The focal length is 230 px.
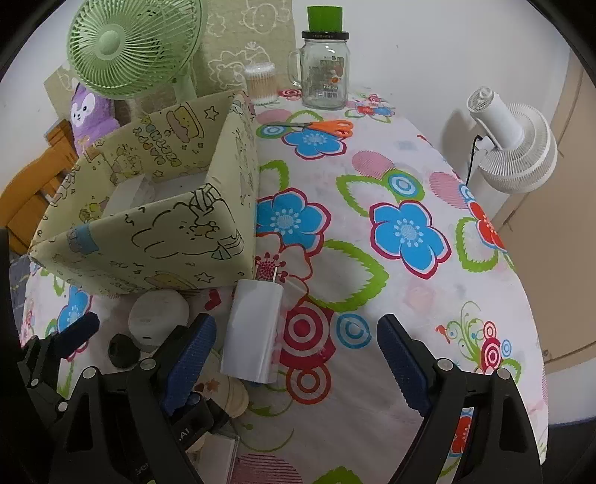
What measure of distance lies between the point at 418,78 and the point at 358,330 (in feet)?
1.96

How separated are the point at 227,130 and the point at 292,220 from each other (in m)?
0.10

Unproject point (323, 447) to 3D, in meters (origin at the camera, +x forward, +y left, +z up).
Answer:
(0.111, -0.018, -0.127)

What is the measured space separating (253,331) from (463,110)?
0.78 m

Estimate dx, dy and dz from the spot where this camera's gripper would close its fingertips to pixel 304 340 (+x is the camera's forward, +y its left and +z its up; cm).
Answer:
(2.3, -0.4, -2.3)

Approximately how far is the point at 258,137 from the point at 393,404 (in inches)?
13.10

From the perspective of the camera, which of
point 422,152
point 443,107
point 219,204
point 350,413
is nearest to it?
point 219,204

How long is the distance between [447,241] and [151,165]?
32.4cm

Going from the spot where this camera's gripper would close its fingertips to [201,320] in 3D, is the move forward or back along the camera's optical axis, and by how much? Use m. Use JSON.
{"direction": "back", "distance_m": 0.028}

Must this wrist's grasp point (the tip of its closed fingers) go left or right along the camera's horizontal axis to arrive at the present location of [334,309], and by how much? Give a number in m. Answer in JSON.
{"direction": "right", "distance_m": 0.027}

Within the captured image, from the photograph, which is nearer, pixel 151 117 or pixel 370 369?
pixel 370 369

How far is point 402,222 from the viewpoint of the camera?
198 mm

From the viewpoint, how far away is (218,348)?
0.15 meters

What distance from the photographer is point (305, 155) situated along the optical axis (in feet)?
0.84

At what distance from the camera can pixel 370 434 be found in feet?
0.37

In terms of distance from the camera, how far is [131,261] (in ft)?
0.39

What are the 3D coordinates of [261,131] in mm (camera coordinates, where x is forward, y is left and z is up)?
(294, 50, 178)

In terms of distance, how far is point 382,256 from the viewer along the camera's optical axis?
18.1cm

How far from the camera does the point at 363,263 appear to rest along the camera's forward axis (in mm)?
179

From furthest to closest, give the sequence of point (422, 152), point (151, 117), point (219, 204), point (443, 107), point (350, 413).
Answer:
point (443, 107) > point (422, 152) > point (151, 117) > point (350, 413) > point (219, 204)

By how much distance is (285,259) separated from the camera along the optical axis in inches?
7.29

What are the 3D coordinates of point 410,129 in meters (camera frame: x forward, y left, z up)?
(0.291, -0.181, 0.199)

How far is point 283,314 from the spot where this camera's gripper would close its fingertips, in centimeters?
3.5

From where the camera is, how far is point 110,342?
0.479 feet

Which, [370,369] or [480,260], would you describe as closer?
[370,369]

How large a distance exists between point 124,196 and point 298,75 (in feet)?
1.35
